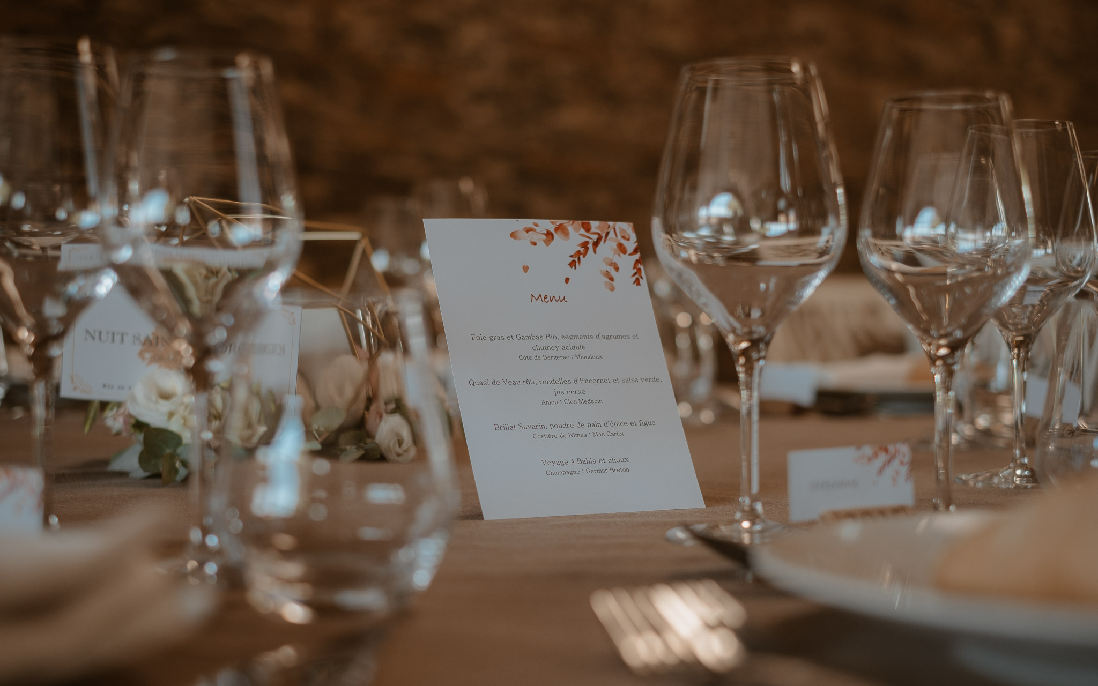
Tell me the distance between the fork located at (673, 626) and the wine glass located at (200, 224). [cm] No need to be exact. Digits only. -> 25
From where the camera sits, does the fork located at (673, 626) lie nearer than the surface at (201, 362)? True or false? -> True
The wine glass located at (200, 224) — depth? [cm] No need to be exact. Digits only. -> 60
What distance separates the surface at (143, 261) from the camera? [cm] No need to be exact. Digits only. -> 60
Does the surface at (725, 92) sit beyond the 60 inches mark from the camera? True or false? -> False
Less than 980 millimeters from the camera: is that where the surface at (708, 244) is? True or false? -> True
